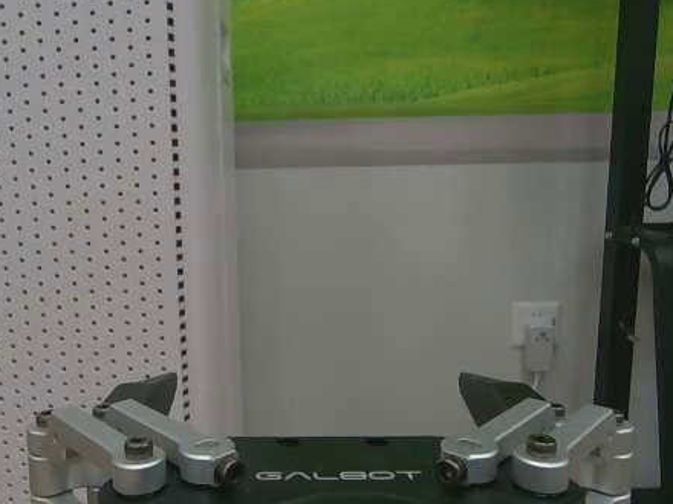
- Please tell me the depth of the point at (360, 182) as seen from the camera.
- 1.085 m.
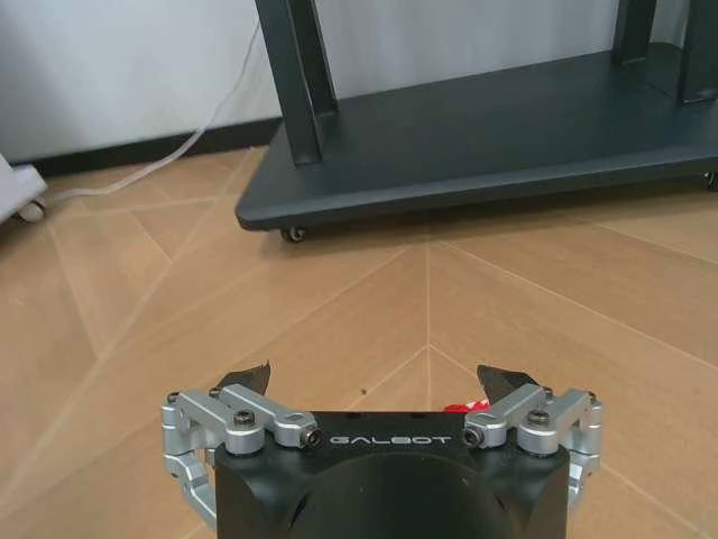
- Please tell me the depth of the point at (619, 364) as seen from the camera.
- 0.388 m.
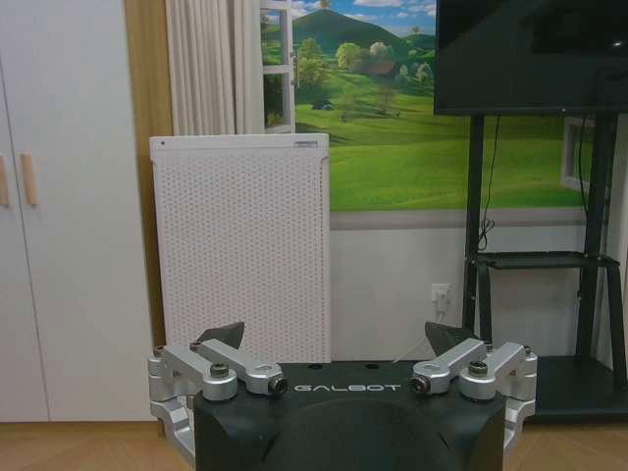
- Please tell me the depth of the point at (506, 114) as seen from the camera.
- 1.371 m.
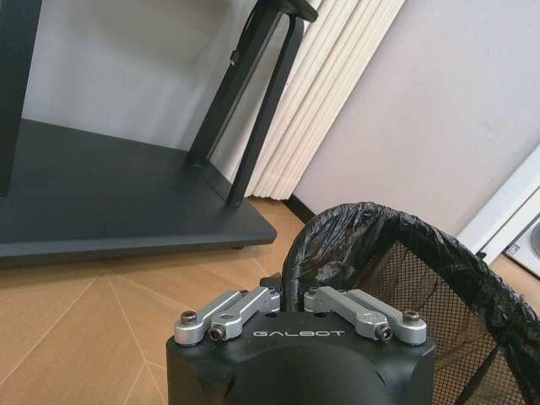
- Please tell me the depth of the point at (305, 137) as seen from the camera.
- 1.182 m.
